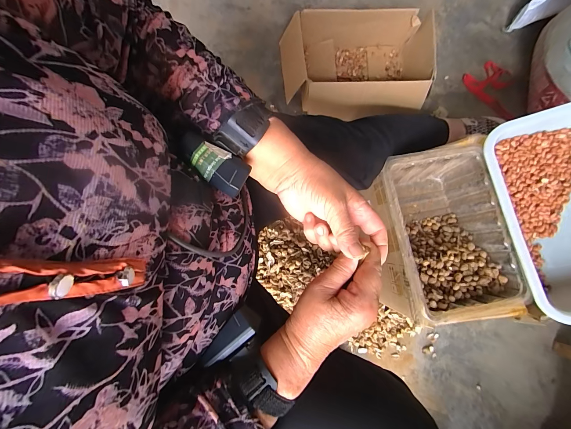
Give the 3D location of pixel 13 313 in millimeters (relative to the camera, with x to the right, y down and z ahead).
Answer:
(-112, 41, 108)

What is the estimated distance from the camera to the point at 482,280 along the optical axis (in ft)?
1.73

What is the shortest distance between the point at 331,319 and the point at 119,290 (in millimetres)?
182

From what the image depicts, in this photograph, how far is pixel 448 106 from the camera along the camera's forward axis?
2.908ft

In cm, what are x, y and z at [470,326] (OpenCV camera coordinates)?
(53.9, 32.7, 76.4)

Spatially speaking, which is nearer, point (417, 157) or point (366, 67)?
point (417, 157)

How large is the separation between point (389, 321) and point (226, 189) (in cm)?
67.7

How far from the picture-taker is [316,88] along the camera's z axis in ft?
2.35

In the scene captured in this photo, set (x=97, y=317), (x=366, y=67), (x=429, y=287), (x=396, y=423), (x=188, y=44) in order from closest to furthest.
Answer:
(x=97, y=317) → (x=188, y=44) → (x=396, y=423) → (x=429, y=287) → (x=366, y=67)

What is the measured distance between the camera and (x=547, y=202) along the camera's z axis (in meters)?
0.53

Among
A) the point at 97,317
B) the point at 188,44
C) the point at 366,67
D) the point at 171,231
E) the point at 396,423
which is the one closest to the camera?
the point at 97,317

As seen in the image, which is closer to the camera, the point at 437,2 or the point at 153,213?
the point at 153,213

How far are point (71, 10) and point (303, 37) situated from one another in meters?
0.81

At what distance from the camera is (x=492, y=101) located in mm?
880

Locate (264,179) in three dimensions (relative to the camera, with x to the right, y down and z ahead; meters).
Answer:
(-0.023, -0.039, 0.288)

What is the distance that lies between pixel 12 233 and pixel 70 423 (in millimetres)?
93

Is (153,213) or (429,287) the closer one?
(153,213)

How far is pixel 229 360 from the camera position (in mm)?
269

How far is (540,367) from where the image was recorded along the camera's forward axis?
76.9cm

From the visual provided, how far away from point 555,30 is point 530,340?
89.2cm

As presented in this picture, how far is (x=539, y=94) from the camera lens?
2.546 feet

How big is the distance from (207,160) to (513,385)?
104.1 cm

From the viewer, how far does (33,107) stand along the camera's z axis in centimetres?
11.8
